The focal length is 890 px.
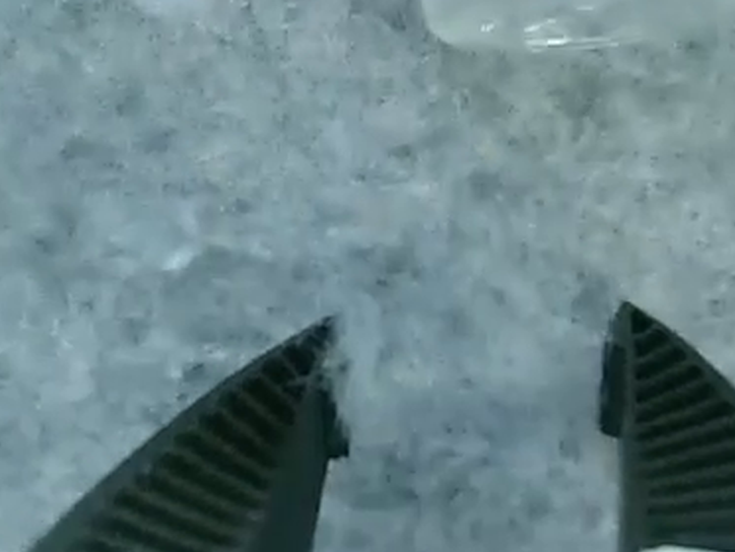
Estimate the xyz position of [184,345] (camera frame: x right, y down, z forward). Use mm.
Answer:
(-30, 11, 148)

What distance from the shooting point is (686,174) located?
0.415ft

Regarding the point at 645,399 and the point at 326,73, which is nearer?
the point at 645,399

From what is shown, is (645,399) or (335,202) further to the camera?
(335,202)

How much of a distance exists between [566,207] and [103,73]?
0.08 m

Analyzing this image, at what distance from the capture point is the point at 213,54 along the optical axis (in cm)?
14.4

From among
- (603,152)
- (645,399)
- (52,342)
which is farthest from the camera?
(52,342)

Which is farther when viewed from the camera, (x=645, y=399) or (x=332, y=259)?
(x=332, y=259)

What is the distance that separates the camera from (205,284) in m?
0.15

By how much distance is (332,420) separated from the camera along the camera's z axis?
0.13 metres

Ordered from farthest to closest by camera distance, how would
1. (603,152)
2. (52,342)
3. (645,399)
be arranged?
(52,342) → (603,152) → (645,399)

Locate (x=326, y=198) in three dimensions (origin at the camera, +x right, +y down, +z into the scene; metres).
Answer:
(-0.007, -0.012, 0.141)

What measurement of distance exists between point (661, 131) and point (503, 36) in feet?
0.09

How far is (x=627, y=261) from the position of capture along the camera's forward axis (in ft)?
0.42

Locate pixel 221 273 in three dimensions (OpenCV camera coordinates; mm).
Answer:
(-24, -1, 146)

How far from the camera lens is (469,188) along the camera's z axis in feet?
0.44

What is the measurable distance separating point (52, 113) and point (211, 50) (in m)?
0.03

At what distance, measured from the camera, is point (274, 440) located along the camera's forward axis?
0.363 ft

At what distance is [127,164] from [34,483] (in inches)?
2.24

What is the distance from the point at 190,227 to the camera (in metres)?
0.15

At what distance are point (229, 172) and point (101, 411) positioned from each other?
1.80 inches

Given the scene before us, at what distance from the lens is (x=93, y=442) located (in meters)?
0.15

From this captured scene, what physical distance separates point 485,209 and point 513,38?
2.6 cm
